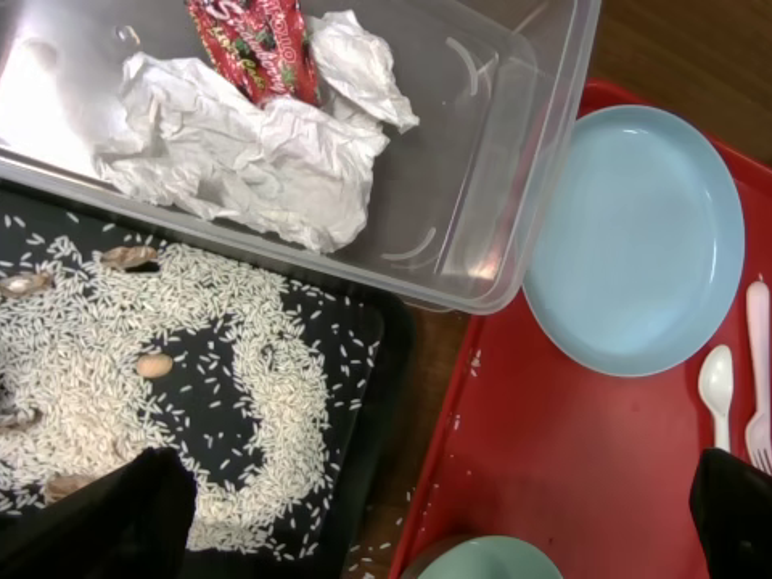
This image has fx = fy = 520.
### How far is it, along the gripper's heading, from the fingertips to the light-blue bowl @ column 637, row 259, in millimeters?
278mm

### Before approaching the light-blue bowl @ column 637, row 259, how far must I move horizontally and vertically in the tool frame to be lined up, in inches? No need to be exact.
right by 6in and down by 3in

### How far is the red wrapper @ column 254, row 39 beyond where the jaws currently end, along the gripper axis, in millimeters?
230mm

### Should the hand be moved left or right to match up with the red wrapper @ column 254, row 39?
left

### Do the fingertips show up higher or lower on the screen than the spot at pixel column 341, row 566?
higher

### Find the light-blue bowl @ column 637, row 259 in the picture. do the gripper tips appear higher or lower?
lower

